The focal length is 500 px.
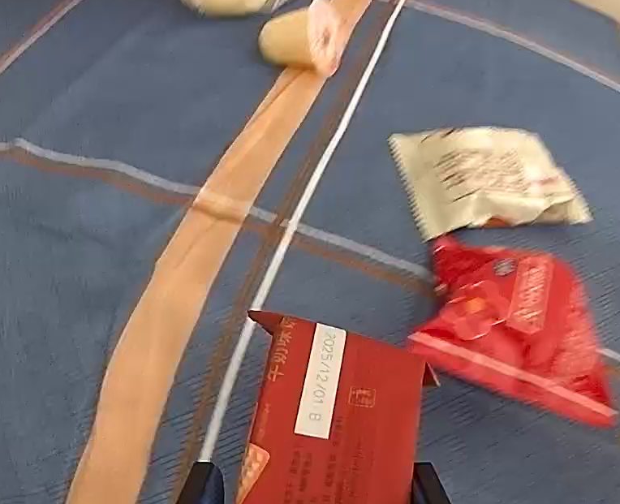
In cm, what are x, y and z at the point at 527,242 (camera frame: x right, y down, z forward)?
(10.3, -0.8, 22.1)

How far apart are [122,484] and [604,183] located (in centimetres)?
28.2

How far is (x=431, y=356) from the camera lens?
14.7 cm

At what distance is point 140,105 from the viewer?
25.3 centimetres

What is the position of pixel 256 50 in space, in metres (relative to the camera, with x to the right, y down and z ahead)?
(-0.031, -0.123, 0.285)

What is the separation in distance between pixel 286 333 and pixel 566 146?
22.6 centimetres

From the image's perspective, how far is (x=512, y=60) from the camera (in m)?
0.30

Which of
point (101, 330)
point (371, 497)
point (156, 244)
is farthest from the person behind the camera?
point (156, 244)

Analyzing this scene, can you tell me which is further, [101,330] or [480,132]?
[480,132]

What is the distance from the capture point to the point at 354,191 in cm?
22.8

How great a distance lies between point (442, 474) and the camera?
0.530 feet

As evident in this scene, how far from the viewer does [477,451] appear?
0.547 feet

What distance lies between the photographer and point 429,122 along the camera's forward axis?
26.0 cm

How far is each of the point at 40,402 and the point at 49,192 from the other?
104mm

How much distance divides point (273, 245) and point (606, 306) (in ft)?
0.52

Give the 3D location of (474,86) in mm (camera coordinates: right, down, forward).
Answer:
(98, -104, 282)

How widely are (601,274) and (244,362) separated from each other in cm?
17.5

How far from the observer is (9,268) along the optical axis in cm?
19.4

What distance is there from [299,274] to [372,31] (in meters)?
0.19

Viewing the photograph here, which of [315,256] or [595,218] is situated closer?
[315,256]

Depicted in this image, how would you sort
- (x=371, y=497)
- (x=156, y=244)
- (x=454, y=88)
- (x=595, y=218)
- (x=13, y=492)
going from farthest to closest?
(x=454, y=88), (x=595, y=218), (x=156, y=244), (x=13, y=492), (x=371, y=497)

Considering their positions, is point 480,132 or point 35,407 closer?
point 35,407

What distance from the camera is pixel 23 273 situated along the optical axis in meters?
0.19
